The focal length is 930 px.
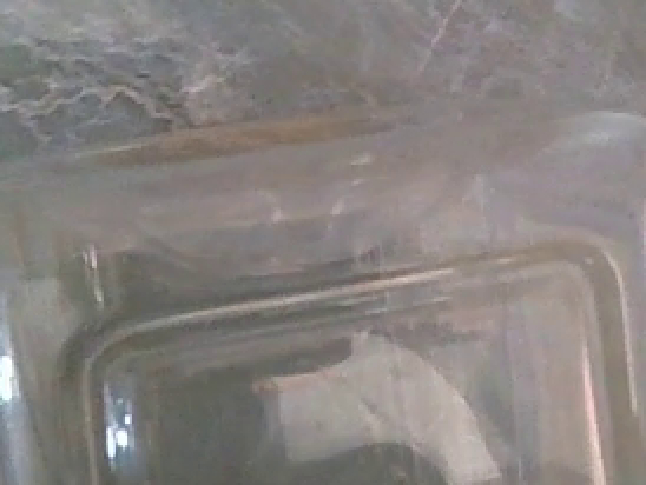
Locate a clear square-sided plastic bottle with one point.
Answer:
[321,469]

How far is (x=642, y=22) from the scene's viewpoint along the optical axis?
0.418 ft

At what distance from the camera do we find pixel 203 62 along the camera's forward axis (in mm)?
112

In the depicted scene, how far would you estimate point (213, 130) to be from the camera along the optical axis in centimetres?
11.3

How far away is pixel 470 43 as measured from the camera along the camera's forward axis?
0.12 meters

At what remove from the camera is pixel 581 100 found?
126 mm
